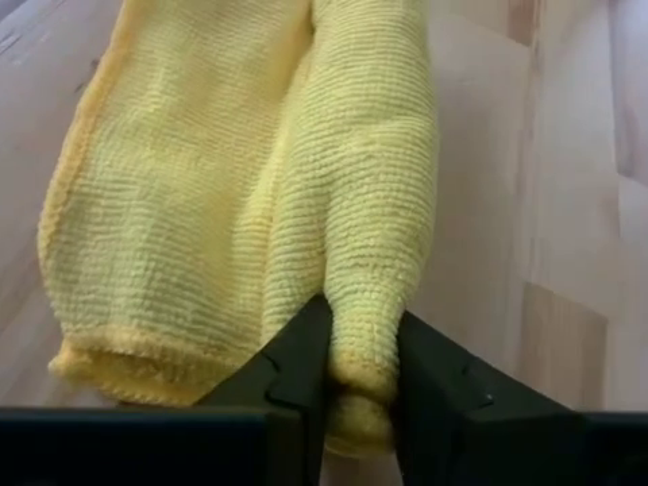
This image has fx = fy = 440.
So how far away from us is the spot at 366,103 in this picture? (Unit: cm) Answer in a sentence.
The spot at 366,103 has a depth from the camera of 11.2 cm.
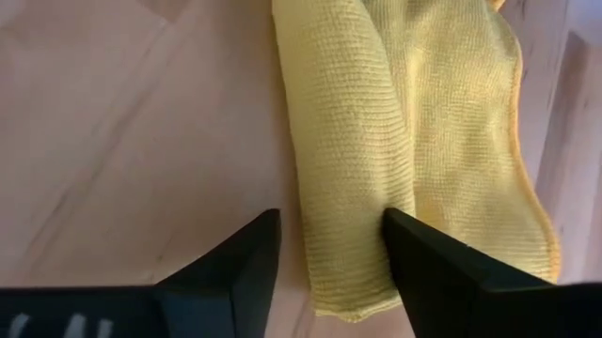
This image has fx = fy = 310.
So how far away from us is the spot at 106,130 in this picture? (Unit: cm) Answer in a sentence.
The spot at 106,130 has a depth from the camera of 8.8 cm.
